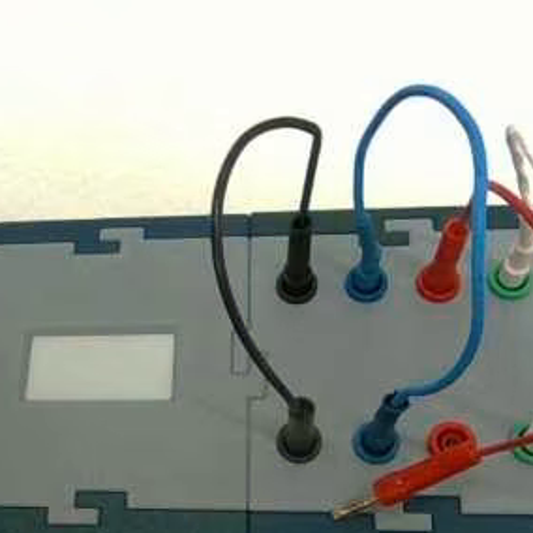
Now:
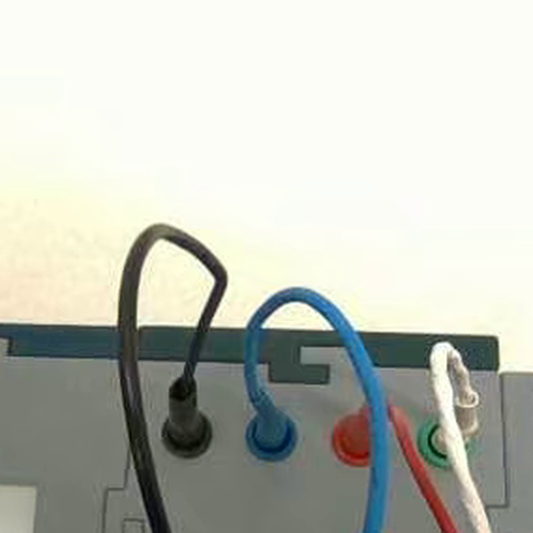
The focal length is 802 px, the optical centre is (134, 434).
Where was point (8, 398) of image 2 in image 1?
[146, 270]
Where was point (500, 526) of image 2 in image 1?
out of view
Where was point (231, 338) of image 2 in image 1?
[326, 217]
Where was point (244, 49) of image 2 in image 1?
[305, 54]
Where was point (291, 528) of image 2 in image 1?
[388, 351]
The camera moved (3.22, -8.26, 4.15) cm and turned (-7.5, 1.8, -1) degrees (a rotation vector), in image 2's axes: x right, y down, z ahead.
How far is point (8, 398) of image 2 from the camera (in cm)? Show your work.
In image 1: (146, 270)
Lens distortion: small
With the camera's turn undone = (146, 270) rotated by (7.5, -1.8, 1) degrees = (125, 157)
Disparity in y = 157 − 398 = -241 px
Pixels from centre = 157 − 434 = -277 px
Depth = (focal length × move down − pixels from centre × move ahead) / disparity = (802 × (-8.26) − (-277) × 4.15) / (-241) = (-6624.52 − (-1149.55)) / (-241) = -5474.97 / (-241) = 22.7 cm
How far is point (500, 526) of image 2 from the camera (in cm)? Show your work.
In image 1: out of view, so can't triangulate
Estimated depth ≈ 20.3 cm
